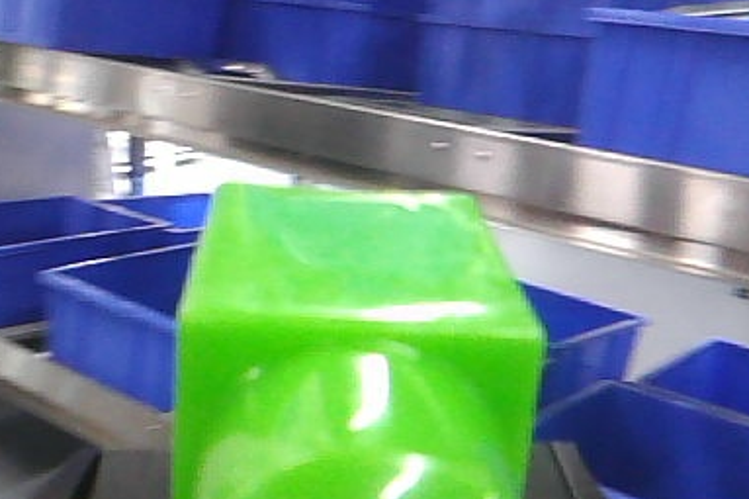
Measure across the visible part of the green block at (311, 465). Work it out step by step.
Actual span ≈ 3.4 cm
Edge pixels: (173, 465), (528, 465)
Span in the image = 528 - 173 = 355 px
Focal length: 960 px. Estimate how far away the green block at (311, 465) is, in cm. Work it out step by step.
Depth = focal length * actual span / span in the image = 960 * 3.4 / 355 = 9.2 cm
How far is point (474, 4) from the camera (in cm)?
164.1
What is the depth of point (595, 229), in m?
1.043
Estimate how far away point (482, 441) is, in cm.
8.2
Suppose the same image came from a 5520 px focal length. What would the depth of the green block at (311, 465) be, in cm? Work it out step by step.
Depth = focal length * actual span / span in the image = 5520 * 3.4 / 355 = 52.9 cm
